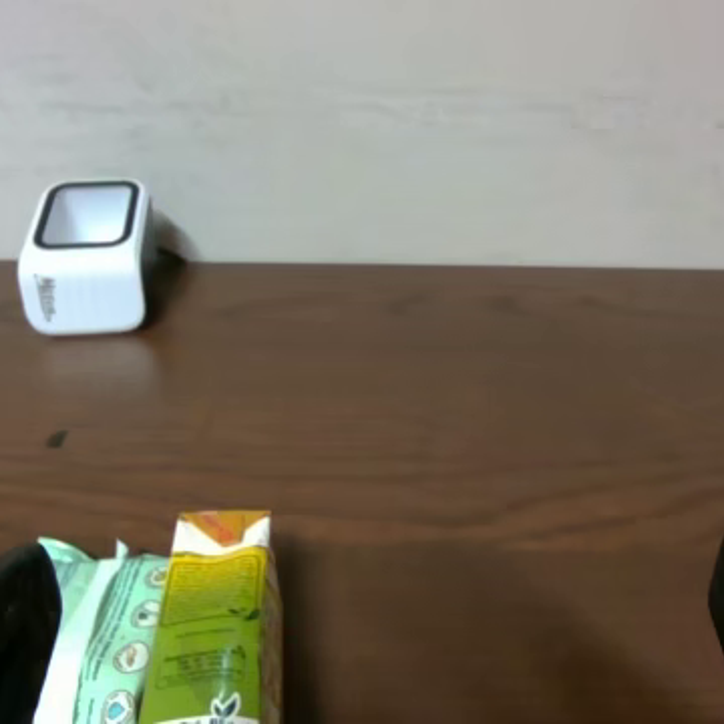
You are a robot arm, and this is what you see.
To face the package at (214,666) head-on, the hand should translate 49 millimeters left and 97 millimeters down.
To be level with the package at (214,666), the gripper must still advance 69 millimeters.
